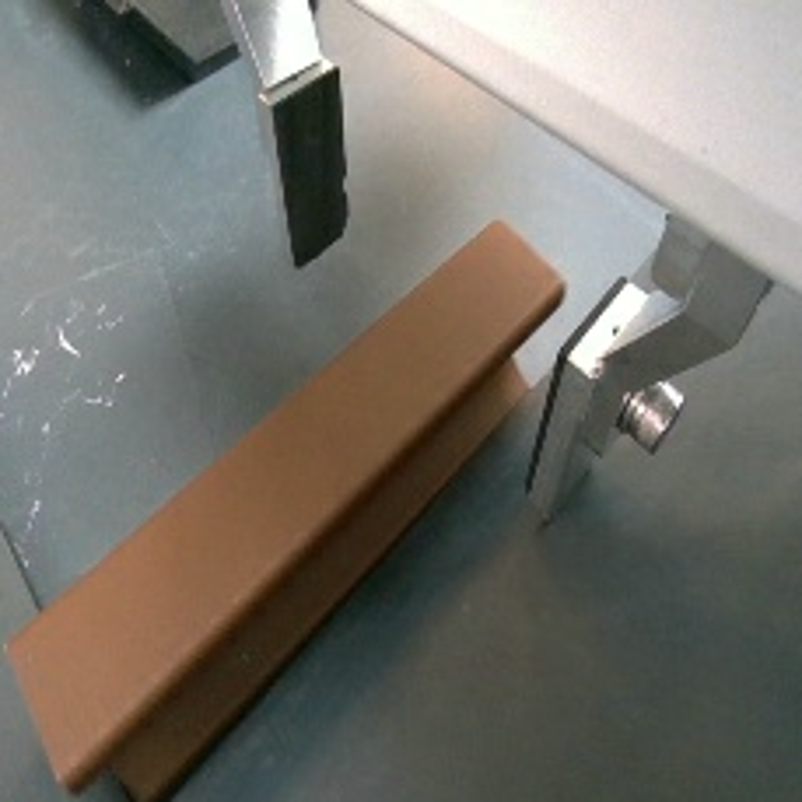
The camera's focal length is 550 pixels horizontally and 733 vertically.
Need depth of the wooden bar at (159,649) from the camera. Answer in inches. Answer in JSON.
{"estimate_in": 4.6}
How wide should I open the fingers to get around the wooden bar at (159,649), in inches? Answer in JSON.
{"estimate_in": 1.8}
